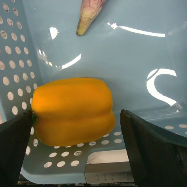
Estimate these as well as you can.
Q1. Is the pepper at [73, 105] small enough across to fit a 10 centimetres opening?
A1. yes

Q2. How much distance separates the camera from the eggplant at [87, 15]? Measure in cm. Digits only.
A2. 16.1

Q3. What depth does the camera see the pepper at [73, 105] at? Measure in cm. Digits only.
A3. 13.9

